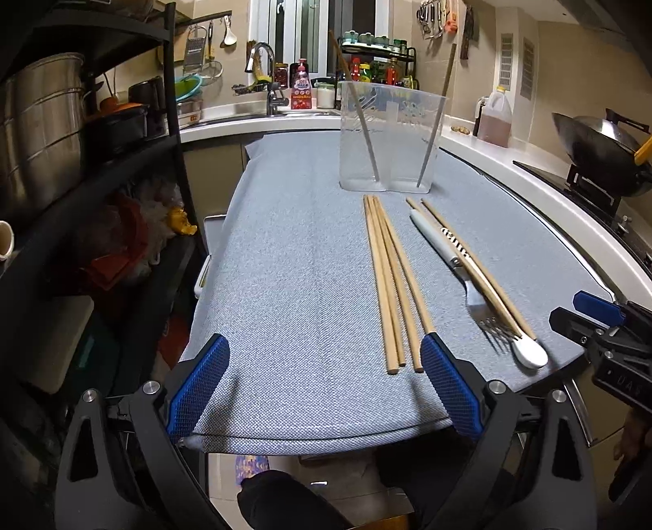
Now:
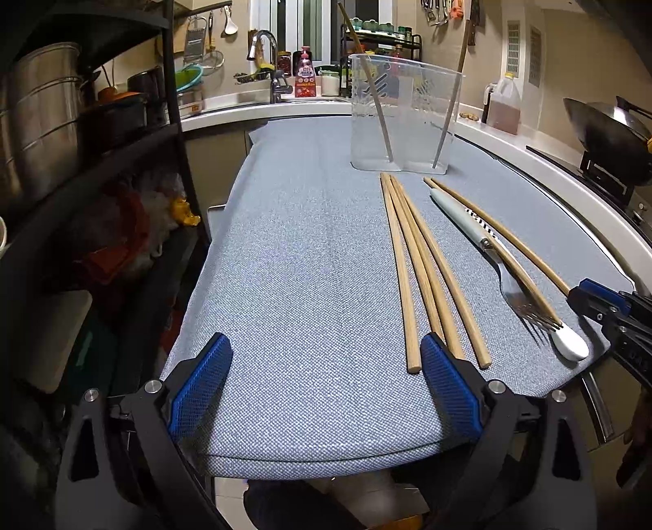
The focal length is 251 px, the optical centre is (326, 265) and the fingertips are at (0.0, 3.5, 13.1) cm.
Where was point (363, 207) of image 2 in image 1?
[346, 229]
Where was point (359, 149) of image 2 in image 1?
[347, 169]
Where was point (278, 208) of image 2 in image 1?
[271, 229]
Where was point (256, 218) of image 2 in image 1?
[251, 238]
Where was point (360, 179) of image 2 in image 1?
[345, 200]
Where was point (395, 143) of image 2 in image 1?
[381, 164]
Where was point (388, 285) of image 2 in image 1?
[362, 300]
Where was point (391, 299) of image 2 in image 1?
[364, 312]
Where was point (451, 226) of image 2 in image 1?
[426, 246]
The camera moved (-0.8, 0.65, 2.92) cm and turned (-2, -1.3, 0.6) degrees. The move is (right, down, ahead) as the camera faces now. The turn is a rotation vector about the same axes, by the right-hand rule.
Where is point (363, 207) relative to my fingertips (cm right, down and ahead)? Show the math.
Same point in image 1: (346, 229)
Lens distortion: small
Corrected for the turn = (346, 229) rotated by (2, 1.3, -0.6) degrees = (351, 220)
Disparity in y = 220 - 207 = 13 px
Pixels from centre = 220 - 265 = -45 px
Depth = (focal length * move down - pixels from centre * move ahead) / disparity = (251 * 0.65 - (-45) * 2.92) / 13 = (163.15 - (-131.4)) / 13 = 294.55 / 13 = 22.7 cm
Right of the camera ≈ 3.4 cm
Down from the camera ≈ -5.4 cm
From the fingertips = (right, down, depth) - fingertips = (3.4, -5.4, 22.7) - (0.0, 3.5, 13.1) = (3.4, -8.9, 9.6) cm
If I closed now, would that point be between the fingertips? no
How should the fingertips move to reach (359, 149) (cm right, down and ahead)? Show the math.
Same point in image 1: (347, 169)
Lens distortion: too large to triangulate
Depth by eye ≈ 29.6 cm
Right of the camera ≈ 4.1 cm
Down from the camera ≈ -14.9 cm
From the fingertips = (right, down, depth) - fingertips = (4.1, -14.9, 29.6) - (0.0, 3.5, 13.1) = (4.1, -18.4, 16.5) cm
If I closed now, would that point be between the fingertips? no
